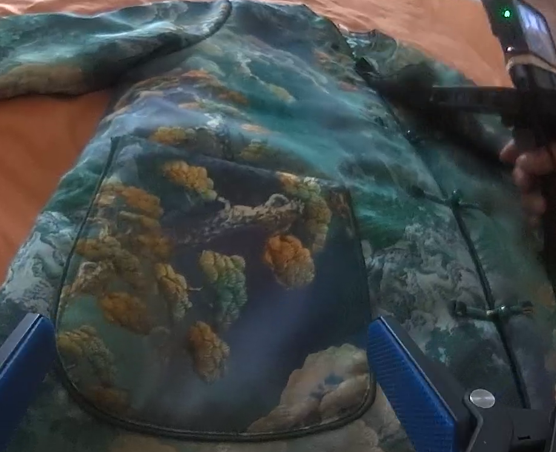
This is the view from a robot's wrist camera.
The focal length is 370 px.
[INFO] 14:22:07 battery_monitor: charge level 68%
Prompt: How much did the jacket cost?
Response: Can't tell from a photo.

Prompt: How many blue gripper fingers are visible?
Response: There are two blue gripper fingers.

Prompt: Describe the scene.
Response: A dark green patterned jacket with a large front pocket is spread out on an orange surface. Two blue gripper fingers reach in from the bottom corners. At the upper right, a hand is near a dark device with a small green light.

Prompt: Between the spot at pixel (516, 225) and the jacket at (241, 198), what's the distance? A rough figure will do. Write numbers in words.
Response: two hundred sixteen millimetres

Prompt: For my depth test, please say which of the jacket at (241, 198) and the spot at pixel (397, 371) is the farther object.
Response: the jacket at (241, 198)

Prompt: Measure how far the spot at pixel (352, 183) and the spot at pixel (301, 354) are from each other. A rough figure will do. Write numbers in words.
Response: one hundred eight millimetres

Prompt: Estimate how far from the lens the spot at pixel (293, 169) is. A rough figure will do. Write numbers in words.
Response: two hundred millimetres

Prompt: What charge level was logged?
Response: The logged charge level was 68%.

